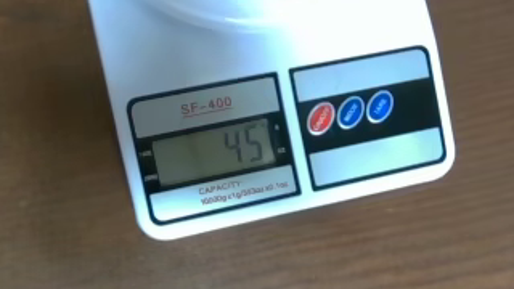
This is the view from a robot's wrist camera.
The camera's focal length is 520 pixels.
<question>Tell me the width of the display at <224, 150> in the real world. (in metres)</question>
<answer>0.020 metres</answer>
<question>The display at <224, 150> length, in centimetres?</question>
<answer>5.1 centimetres</answer>
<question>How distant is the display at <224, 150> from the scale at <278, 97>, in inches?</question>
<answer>1.3 inches</answer>
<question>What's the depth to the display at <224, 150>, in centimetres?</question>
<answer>22.6 centimetres</answer>
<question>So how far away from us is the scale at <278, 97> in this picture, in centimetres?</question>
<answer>23.0 centimetres</answer>
